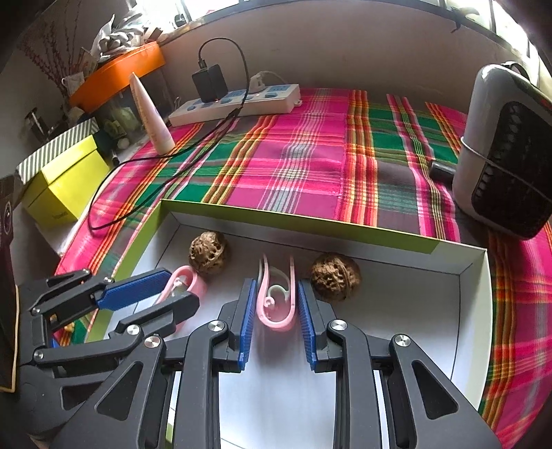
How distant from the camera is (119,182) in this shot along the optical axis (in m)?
0.281

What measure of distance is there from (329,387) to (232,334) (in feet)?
0.224

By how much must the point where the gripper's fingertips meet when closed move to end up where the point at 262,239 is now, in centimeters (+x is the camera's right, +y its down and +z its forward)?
(-1.0, -3.1, 2.2)

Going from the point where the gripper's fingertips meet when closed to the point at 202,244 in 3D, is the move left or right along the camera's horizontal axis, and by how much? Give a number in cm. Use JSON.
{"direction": "left", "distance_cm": 4.7}

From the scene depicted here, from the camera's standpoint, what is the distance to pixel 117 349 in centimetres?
6.5

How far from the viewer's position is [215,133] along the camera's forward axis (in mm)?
285

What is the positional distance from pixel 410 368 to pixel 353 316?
6.4cm

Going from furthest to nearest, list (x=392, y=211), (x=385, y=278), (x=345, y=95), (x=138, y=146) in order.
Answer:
1. (x=138, y=146)
2. (x=345, y=95)
3. (x=392, y=211)
4. (x=385, y=278)

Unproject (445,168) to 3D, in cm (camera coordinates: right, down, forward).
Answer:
(16.9, -6.2, 15.2)

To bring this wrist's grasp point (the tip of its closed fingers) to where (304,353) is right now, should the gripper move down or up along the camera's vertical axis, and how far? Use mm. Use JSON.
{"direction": "down", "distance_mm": 33}

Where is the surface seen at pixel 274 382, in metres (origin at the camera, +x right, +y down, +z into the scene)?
(0.000, 0.086, 0.100)

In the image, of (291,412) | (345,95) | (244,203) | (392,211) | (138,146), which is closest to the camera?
(291,412)

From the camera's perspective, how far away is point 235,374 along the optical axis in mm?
106

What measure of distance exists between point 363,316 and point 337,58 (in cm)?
43.5

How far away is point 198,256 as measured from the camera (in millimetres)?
130

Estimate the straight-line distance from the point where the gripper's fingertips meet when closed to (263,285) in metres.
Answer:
0.016

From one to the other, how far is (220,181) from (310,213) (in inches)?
4.02

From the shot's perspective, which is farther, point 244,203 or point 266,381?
point 244,203

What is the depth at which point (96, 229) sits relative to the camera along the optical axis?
22.0 cm

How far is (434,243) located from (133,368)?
5.89 inches

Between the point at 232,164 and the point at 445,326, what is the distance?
24.2 cm

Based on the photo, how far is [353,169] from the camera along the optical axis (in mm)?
178

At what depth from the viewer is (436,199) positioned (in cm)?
14.2

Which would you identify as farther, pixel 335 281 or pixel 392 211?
pixel 392 211

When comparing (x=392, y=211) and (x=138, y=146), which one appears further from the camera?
(x=138, y=146)

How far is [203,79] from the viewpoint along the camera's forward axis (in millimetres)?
282

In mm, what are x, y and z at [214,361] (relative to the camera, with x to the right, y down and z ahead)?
(-22, 47, 65)
